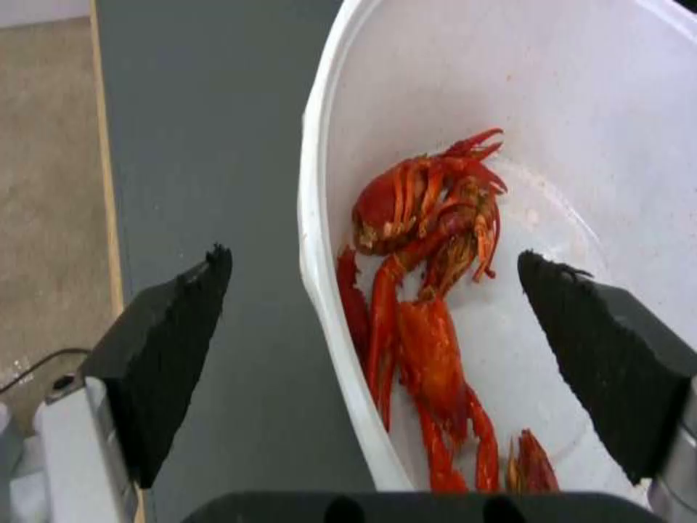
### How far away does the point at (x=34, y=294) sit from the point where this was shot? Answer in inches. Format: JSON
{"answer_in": 33.4}

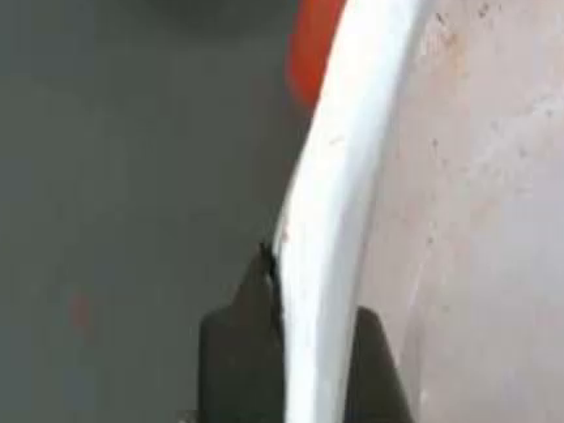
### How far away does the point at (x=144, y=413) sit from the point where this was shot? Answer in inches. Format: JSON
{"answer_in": 10.5}

